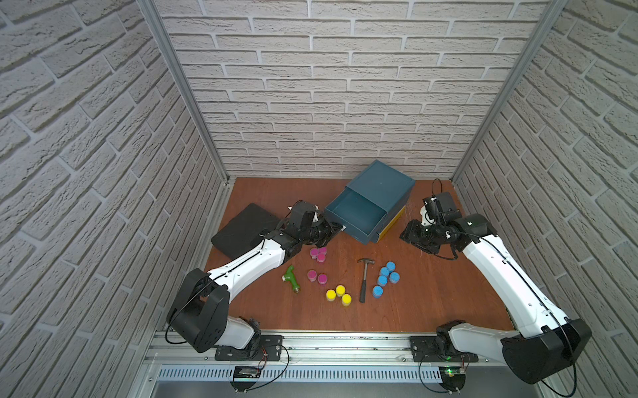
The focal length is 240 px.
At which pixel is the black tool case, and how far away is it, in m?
(238, 221), 1.013 m
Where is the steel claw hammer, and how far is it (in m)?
(366, 261), 0.934 m
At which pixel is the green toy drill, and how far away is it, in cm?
(289, 276), 88.8 cm
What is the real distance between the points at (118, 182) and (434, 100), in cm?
107.5
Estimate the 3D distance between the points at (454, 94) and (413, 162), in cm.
35.2
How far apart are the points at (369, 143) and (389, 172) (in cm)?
23.0
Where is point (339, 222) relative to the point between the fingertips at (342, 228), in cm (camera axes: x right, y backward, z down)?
-0.8, 0.4, -2.3
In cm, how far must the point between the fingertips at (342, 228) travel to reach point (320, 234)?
12.0
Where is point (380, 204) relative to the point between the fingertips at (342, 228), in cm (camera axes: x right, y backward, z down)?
13.5, -1.6, -8.2
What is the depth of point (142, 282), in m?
0.716
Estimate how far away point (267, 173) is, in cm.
126.1
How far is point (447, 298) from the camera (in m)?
0.866
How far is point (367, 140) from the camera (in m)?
1.096
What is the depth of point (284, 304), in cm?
84.5
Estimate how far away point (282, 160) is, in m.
1.190
